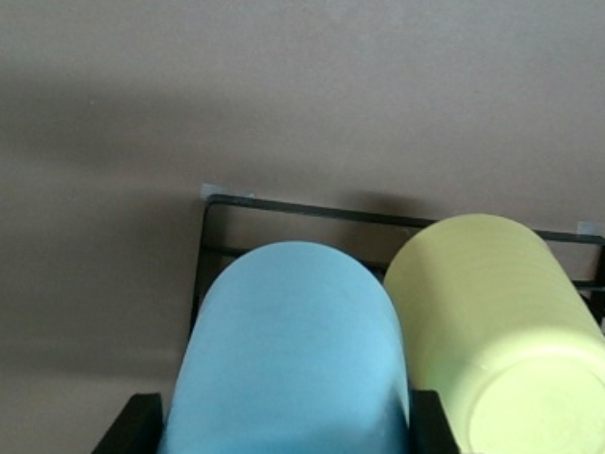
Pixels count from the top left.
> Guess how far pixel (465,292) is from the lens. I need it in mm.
The camera is 214 millimetres from pixel (465,292).
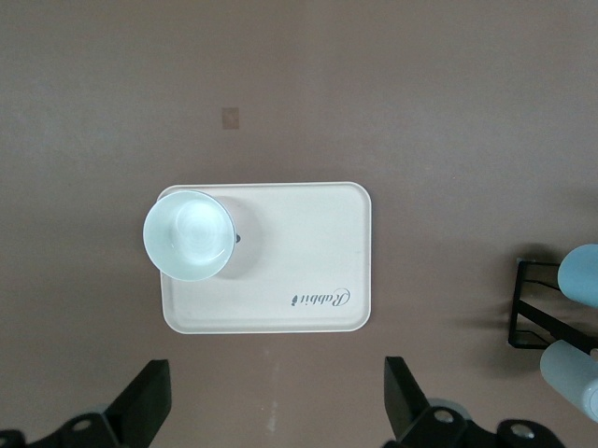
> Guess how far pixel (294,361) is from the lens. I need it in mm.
The camera is 554 millimetres from pixel (294,361).
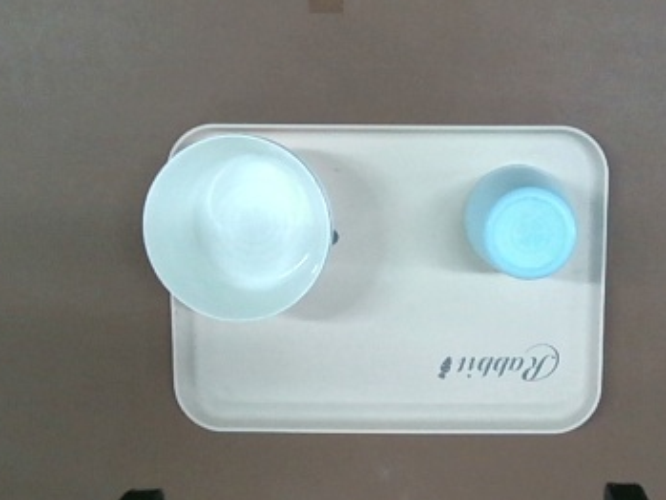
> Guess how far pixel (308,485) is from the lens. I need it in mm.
The camera is 565 millimetres from pixel (308,485).
